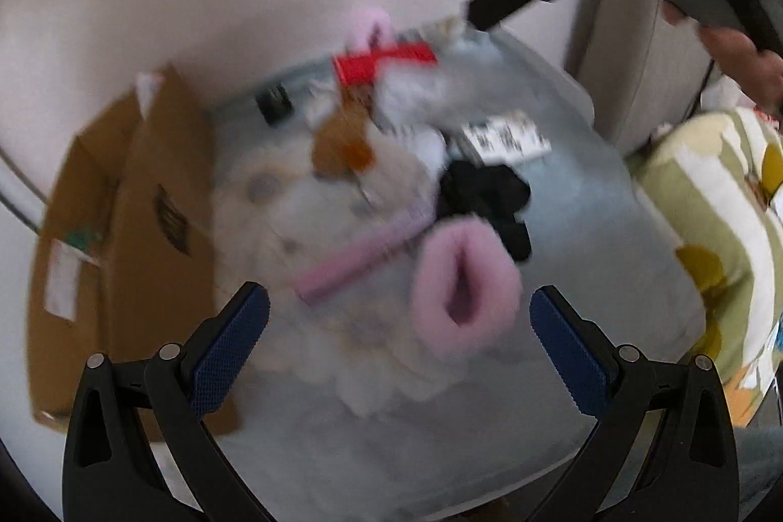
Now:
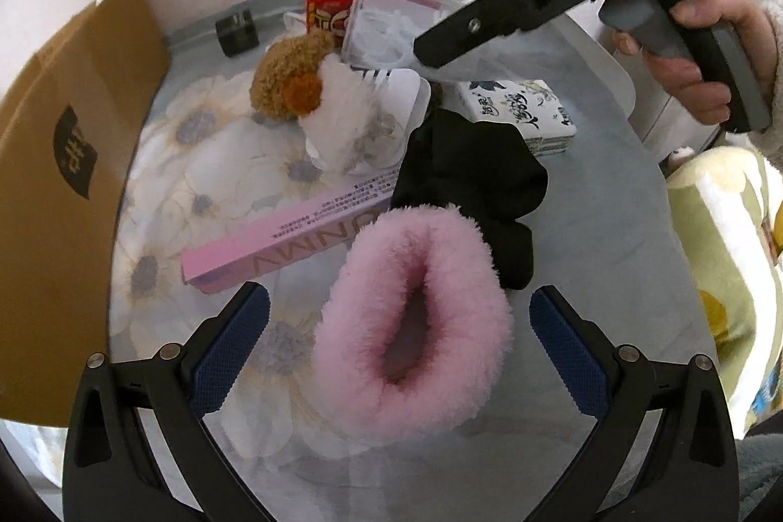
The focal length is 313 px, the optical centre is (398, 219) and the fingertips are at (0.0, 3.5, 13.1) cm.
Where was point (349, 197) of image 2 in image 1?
[406, 220]
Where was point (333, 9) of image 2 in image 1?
[359, 84]
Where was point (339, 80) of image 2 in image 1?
[379, 142]
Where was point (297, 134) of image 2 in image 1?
[353, 183]
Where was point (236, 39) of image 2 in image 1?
[275, 110]
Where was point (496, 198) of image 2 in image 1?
[499, 205]
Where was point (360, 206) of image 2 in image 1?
[414, 224]
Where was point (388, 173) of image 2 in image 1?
[428, 200]
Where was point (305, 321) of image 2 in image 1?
[388, 309]
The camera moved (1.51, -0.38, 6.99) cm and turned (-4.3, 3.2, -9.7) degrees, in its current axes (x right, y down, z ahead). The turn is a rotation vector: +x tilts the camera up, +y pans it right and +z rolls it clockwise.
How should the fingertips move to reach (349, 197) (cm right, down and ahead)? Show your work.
Same point in image 1: (406, 220)
Lens distortion: small
With the camera's turn undone = (406, 220) rotated by (4.3, -3.2, 9.7) degrees = (390, 196)
Disparity in x = 390 - 349 = 41 px
Pixels from centre = 390 - 398 = -8 px
Depth = (focal length · move right - pixels from centre · move ahead) / disparity = (313 · 1.51 - (-8) · 6.99) / 41 = (472.63 - (-55.92)) / 41 = 528.55 / 41 = 12.9 cm
Right of the camera = (x - centre x) · depth / focal length = (349 - 398) · 12.9 / 313 = -2.0 cm
Down from the camera = (y - centre y) · depth / focal length = (197 - 219) · 12.9 / 313 = -0.9 cm
From the fingertips = (right, down, depth) - fingertips = (-2.0, -0.9, 12.9) - (0.0, 3.5, 13.1) = (-2.0, -4.4, -0.2) cm
Between the fingers? no
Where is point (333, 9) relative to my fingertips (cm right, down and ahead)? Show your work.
Same point in image 1: (359, 84)
Lens distortion: too large to triangulate
Estimated depth ≈ 16.2 cm
Right of the camera ≈ -4.1 cm
Down from the camera ≈ -13.3 cm
From the fingertips = (right, down, depth) - fingertips = (-4.1, -13.3, 16.2) - (0.0, 3.5, 13.1) = (-4.1, -16.8, 3.1) cm
Between the fingers? no
